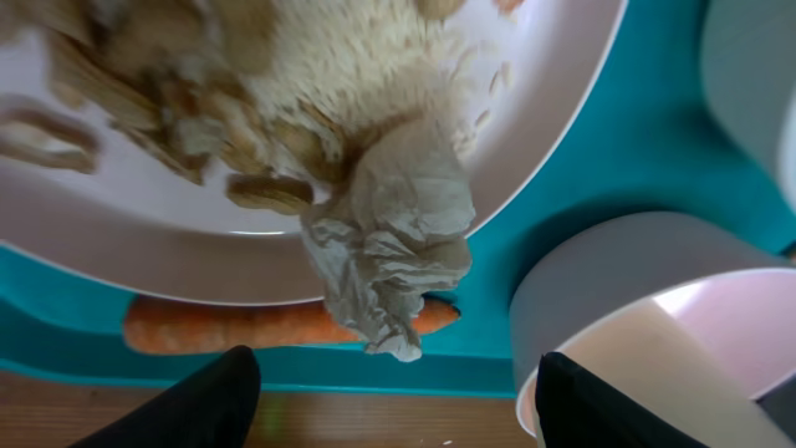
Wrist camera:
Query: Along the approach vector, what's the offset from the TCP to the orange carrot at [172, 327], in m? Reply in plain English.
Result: In the gripper's forward direction, the gap from the tips to the orange carrot at [172, 327] measures 0.037 meters.
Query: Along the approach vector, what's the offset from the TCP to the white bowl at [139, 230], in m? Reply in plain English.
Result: In the gripper's forward direction, the gap from the tips to the white bowl at [139, 230] measures 0.047 meters.
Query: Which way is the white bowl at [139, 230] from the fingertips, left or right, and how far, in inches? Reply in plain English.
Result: The left/right displacement of the white bowl at [139, 230] relative to the tool tip is 3.3 inches to the left.
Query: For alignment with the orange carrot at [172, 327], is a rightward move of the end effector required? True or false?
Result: False
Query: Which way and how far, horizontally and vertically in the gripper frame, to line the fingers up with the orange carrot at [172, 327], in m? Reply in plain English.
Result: Aligning the claw with the orange carrot at [172, 327] in the gripper's own frame takes 0.077 meters to the left and 0.020 meters down.
